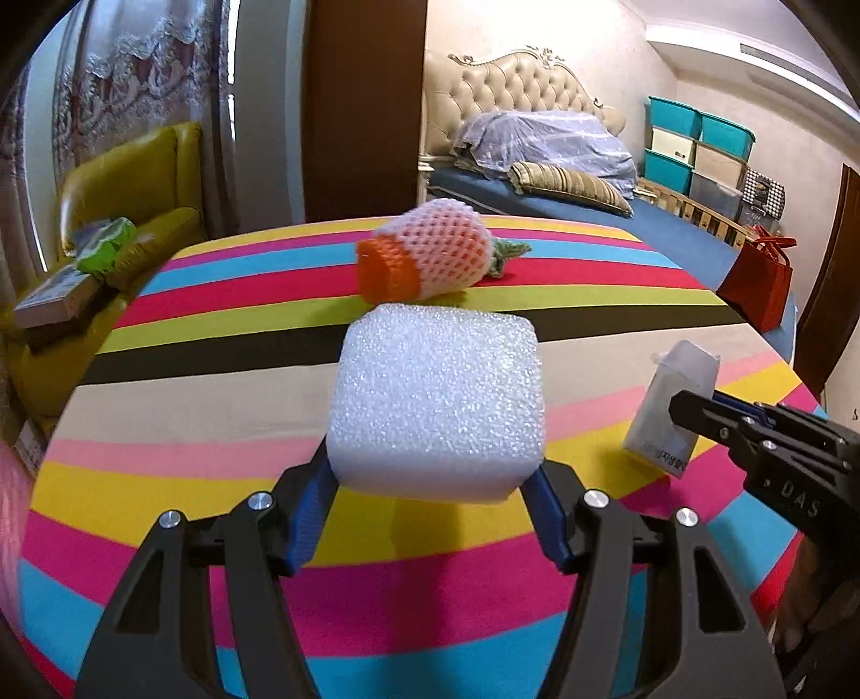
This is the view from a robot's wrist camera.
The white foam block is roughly 0.066 meters across.
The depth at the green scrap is 0.309 meters.
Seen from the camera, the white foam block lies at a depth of 0.097 meters.
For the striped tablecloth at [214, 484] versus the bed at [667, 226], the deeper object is the bed.
